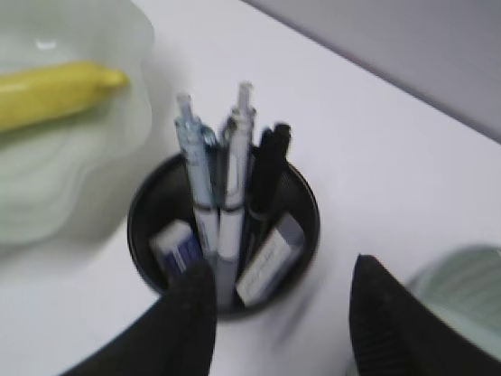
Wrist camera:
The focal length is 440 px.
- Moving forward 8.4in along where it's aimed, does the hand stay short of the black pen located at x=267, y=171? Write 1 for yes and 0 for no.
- 0
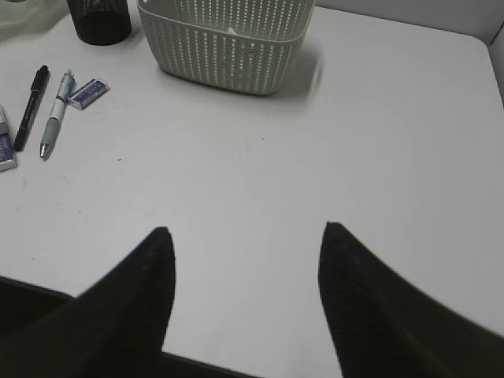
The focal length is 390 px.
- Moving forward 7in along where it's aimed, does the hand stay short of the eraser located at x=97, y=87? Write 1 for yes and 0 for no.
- 1
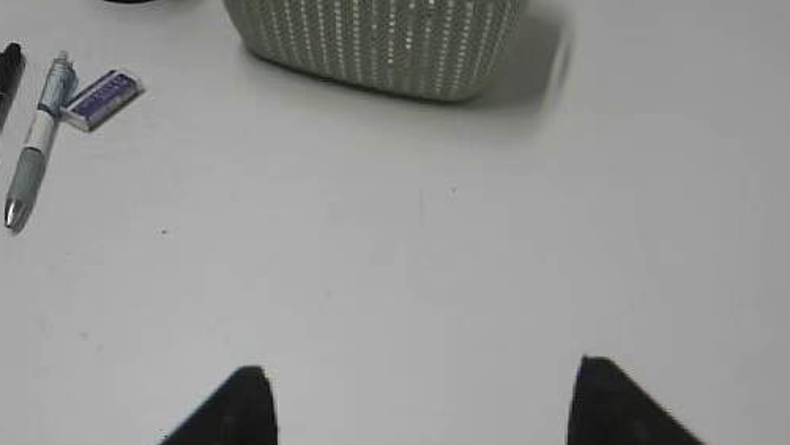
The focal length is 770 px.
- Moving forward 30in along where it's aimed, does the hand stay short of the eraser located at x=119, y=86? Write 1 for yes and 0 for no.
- 0
